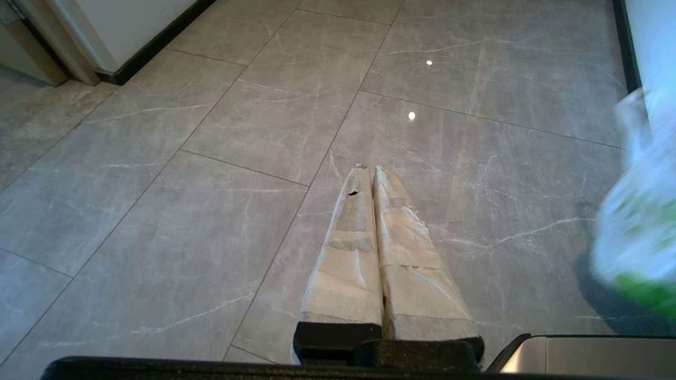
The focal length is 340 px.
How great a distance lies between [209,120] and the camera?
107.7cm

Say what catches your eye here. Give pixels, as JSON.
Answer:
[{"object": "bag", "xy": [641, 211]}]

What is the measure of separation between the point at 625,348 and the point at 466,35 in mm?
1214

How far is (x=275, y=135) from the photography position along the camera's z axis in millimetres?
1036

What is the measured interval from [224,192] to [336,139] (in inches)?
13.84

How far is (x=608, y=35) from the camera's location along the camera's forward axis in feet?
4.29

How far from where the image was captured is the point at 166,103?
3.691 feet

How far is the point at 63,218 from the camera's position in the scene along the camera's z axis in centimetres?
87.9

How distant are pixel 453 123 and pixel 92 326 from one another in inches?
41.74

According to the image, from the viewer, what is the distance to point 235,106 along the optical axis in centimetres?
111.2

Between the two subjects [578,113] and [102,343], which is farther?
[578,113]

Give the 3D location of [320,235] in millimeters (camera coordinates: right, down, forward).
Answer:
(-46, 94, 836)

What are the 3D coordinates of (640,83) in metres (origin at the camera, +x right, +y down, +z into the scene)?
(0.927, -0.350, 1.047)

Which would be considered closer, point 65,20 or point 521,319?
point 521,319

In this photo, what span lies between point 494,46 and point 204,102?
1.06 metres

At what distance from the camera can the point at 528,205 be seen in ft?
2.87

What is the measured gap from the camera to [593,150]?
38.39 inches
